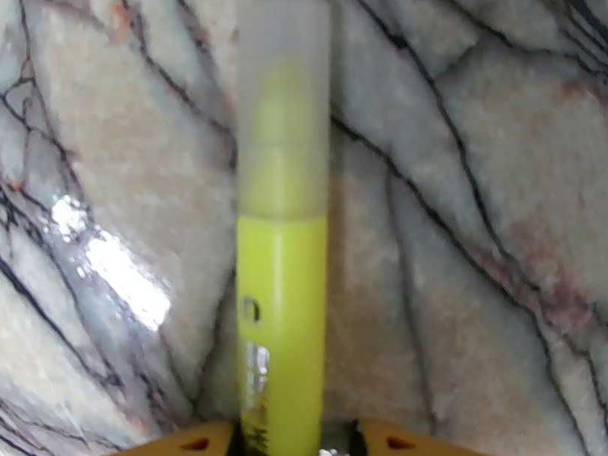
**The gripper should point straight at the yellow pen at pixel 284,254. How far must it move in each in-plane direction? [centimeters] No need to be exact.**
0 cm to the left / 3 cm up

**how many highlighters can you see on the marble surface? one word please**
one

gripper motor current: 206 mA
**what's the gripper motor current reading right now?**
the gripper motor current is 206 mA.

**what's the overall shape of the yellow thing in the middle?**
long, straight and narrow

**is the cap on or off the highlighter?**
the cap is on

